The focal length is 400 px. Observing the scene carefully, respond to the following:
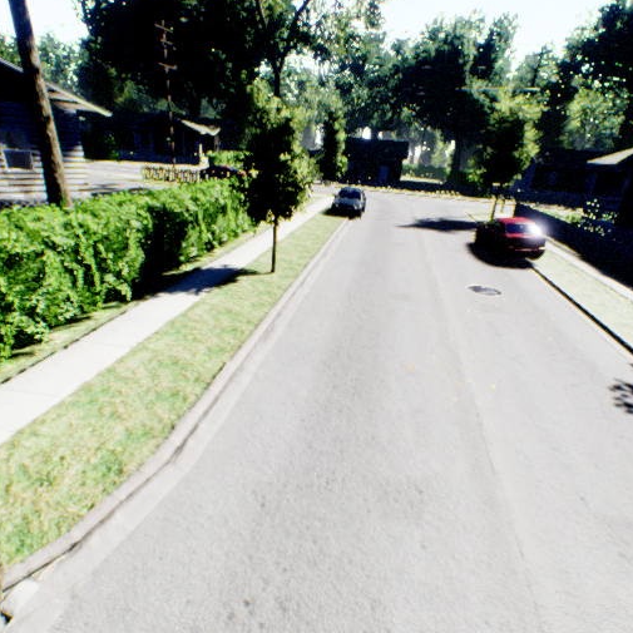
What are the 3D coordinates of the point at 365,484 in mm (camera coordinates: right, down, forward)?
(641, 2188, 5039)

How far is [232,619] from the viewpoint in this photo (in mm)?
3451

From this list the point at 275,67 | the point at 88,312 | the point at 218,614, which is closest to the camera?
the point at 218,614

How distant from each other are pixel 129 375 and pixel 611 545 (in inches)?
288

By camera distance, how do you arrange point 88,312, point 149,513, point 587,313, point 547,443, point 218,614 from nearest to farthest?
point 218,614
point 149,513
point 547,443
point 88,312
point 587,313

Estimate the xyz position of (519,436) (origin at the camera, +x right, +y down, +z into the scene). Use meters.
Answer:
(3.24, 1.93, 6.12)

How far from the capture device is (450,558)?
410 cm

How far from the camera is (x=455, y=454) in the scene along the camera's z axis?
566 cm

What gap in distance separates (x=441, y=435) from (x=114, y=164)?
55641mm

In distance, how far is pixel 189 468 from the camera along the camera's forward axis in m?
5.19

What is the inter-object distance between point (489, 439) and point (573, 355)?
4.63 m

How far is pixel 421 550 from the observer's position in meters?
4.17

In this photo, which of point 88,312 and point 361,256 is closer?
point 88,312

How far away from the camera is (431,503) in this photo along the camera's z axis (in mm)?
4799

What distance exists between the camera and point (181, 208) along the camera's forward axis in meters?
12.7

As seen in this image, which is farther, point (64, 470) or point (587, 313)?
point (587, 313)

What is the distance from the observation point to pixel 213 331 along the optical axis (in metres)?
8.82

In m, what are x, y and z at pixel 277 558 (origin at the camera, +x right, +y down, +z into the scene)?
(-0.40, 2.51, 4.02)

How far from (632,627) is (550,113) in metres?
95.7

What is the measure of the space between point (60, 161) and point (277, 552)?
1621cm

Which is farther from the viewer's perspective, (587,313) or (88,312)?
(587,313)

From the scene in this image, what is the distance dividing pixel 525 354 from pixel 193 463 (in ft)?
24.6

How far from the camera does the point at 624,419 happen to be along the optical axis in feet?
22.2
